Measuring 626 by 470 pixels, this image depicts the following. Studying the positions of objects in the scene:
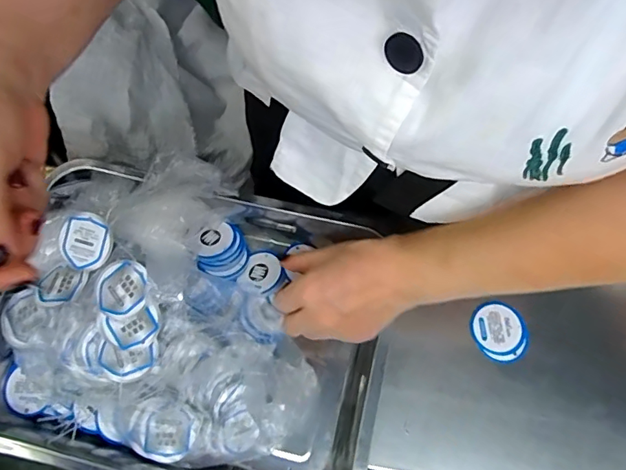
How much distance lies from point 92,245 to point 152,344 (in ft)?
0.32

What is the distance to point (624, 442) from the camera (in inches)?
16.78

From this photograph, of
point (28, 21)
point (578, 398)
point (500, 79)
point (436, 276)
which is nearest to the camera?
point (500, 79)

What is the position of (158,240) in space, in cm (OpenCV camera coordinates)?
(-12.1, 0.4, 37.7)

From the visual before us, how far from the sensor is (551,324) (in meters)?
0.46

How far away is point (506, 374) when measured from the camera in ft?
1.46

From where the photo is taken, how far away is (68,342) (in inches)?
15.50

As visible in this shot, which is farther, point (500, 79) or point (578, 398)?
point (578, 398)

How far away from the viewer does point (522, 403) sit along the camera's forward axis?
1.436 ft

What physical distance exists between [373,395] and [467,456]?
0.361ft

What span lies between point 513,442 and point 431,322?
0.403 ft

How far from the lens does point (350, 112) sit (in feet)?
0.73

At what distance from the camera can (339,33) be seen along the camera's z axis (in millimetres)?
204

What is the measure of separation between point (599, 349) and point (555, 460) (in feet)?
0.36

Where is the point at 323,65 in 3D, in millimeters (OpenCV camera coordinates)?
(5, -75, 214)

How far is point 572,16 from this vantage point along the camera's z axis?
6.22 inches

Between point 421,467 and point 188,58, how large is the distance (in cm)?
80.3

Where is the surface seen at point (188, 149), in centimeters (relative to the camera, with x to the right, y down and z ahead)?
(-21.2, -14.6, 82.6)

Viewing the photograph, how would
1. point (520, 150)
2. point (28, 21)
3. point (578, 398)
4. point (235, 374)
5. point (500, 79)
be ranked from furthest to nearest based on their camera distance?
point (578, 398) → point (235, 374) → point (28, 21) → point (520, 150) → point (500, 79)

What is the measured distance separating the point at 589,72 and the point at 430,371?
32.9 centimetres

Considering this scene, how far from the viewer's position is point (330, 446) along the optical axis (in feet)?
1.39

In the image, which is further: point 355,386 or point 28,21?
point 355,386

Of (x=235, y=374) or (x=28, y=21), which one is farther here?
(x=235, y=374)
